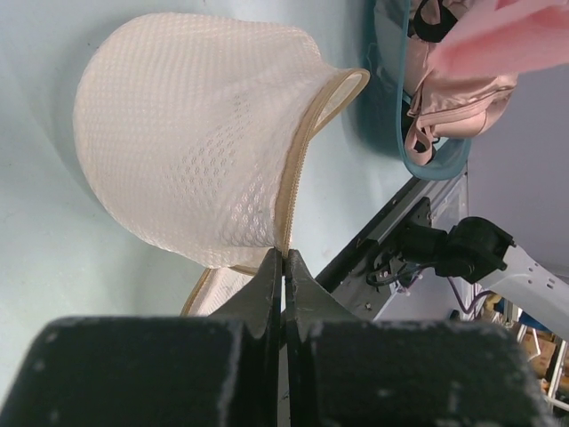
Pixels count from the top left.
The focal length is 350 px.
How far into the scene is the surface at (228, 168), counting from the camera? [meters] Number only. 0.142
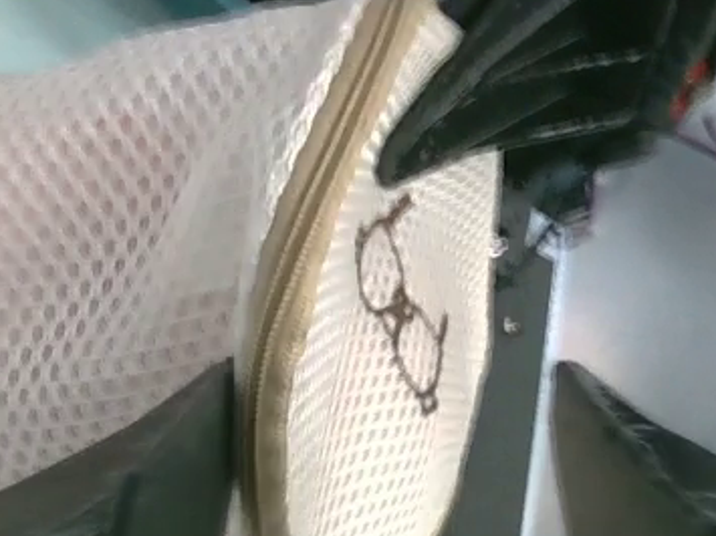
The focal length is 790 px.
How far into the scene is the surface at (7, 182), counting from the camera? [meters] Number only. 0.172
